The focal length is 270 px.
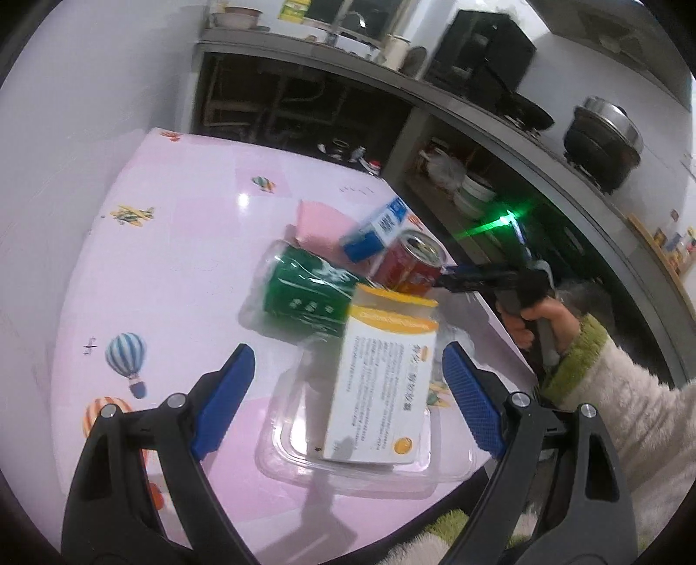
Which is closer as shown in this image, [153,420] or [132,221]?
[153,420]

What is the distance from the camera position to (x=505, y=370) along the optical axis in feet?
1.051

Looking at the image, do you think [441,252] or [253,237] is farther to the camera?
[253,237]

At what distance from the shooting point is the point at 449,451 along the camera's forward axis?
0.212 meters

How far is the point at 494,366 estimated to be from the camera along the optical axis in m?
0.318

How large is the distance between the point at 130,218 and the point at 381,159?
50.09 inches

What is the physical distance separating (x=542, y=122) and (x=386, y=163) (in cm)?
80.9

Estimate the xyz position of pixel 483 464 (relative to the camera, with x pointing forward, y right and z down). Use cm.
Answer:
(20.7, 14.4, 20.2)

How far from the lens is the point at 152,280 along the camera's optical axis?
0.222 metres

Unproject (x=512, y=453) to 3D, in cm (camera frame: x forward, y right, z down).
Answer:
(5.1, 4.4, 4.8)

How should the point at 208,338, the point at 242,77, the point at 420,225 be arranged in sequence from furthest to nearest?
the point at 242,77, the point at 420,225, the point at 208,338

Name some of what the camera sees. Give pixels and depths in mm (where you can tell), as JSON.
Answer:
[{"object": "blue toothpaste box", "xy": [376, 228], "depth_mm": 287}, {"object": "clear plastic tray", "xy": [361, 470]}, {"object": "pink table", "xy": [174, 270], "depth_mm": 242}, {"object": "red can", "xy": [409, 261], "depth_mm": 267}, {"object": "green-labelled bottle", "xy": [305, 291], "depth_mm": 226}, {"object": "sleeve", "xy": [618, 391]}]

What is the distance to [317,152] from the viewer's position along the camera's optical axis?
1.249m

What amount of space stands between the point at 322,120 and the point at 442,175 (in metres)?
0.776

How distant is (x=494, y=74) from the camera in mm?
641

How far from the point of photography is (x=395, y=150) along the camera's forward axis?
118.2 centimetres

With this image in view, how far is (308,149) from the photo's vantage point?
131.5 centimetres

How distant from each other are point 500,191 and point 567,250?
1.771 ft
